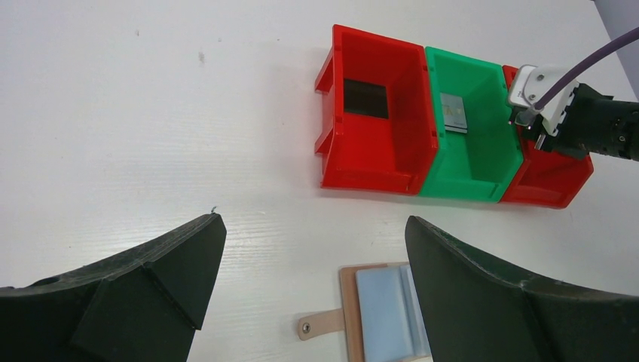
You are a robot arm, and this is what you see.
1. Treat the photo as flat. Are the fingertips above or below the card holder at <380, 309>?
In the photo, the fingertips are above the card holder at <380, 309>.
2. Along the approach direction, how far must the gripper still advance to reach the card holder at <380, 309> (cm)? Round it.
Looks like 4 cm.
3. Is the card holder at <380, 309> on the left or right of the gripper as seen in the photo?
For the card holder at <380, 309>, it's right.
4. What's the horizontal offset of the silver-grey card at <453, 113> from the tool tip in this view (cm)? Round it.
Just about 19 cm right.
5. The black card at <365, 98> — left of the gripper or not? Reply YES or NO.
NO
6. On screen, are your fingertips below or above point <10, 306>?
In the image, the fingertips are above point <10, 306>.
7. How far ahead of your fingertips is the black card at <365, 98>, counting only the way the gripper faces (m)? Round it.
0.28 m in the pointing direction.
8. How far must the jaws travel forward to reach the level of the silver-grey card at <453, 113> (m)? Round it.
Approx. 0.30 m.
